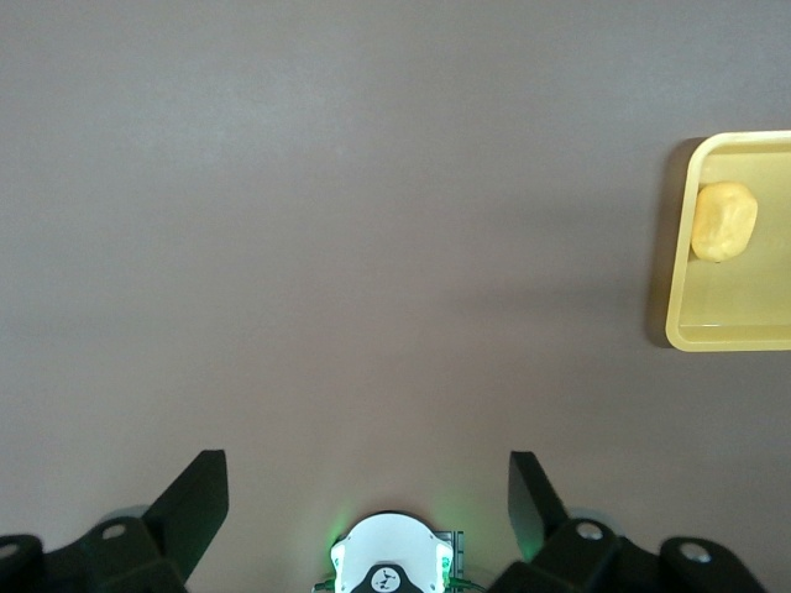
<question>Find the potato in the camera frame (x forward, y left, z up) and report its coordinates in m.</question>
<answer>(0.538, -0.366, 0.091)</answer>
